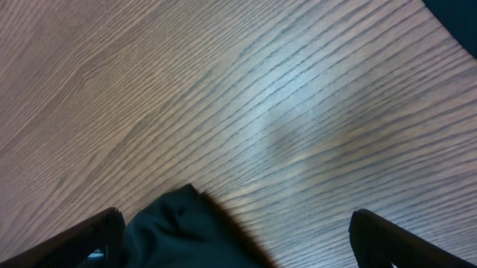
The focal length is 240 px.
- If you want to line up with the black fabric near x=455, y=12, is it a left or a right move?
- Looks like right.
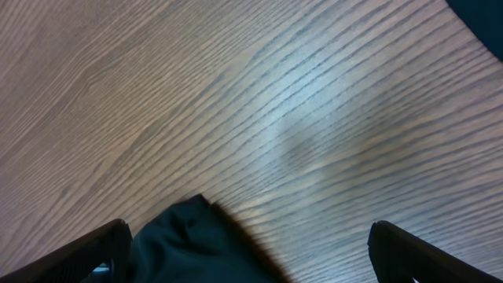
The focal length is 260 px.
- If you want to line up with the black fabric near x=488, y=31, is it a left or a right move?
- Looks like right.
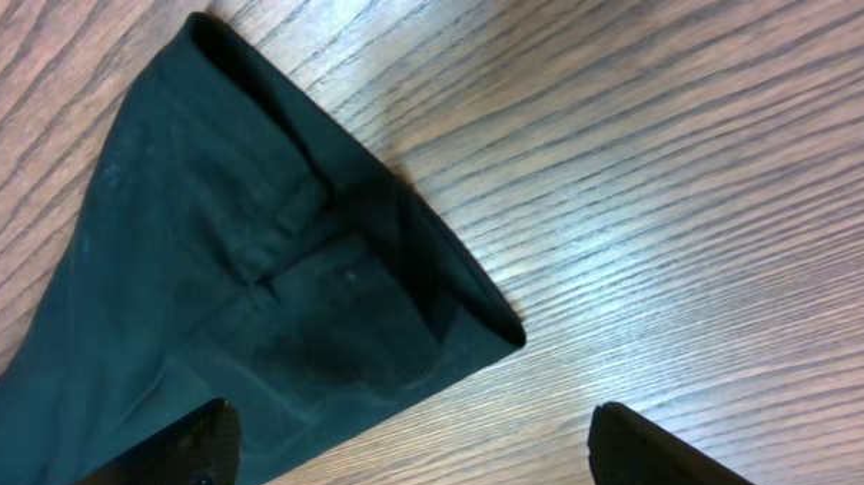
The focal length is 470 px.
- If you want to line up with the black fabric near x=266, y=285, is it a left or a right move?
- Looks like left.
